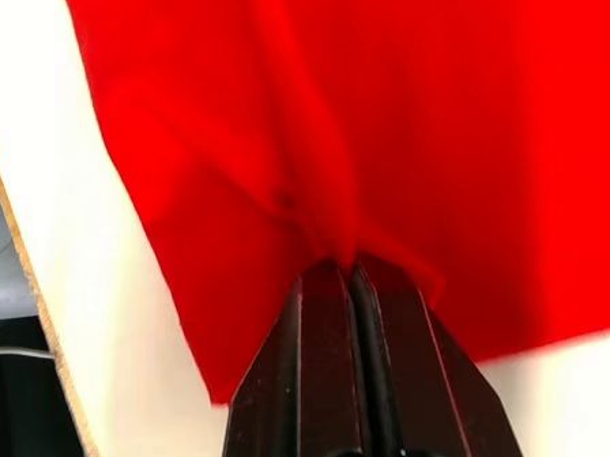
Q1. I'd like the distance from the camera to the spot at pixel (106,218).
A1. 12 centimetres

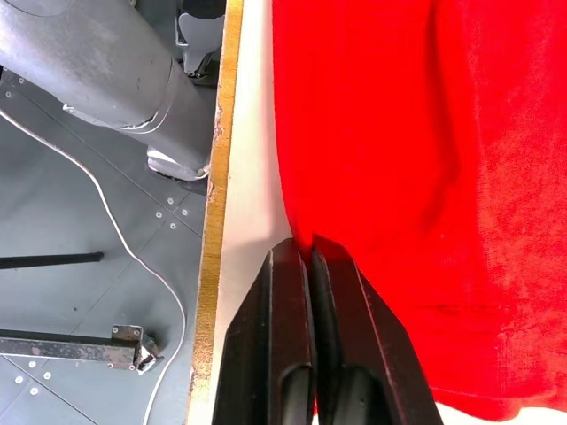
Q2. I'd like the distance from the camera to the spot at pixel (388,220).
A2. 11 centimetres

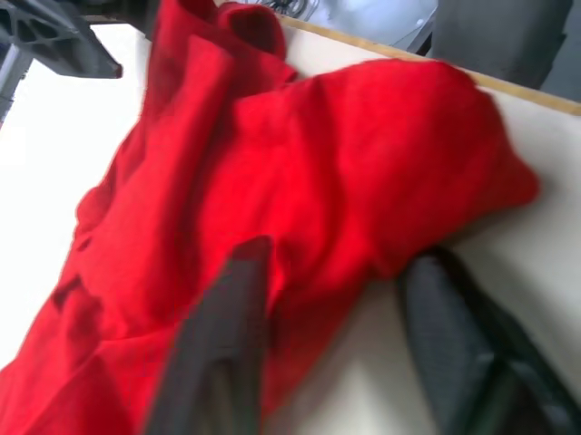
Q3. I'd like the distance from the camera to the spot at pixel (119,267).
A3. 13 centimetres

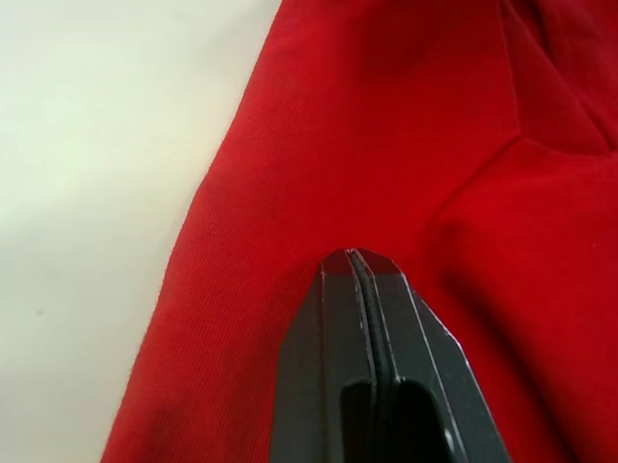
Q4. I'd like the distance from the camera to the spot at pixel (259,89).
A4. 12 centimetres

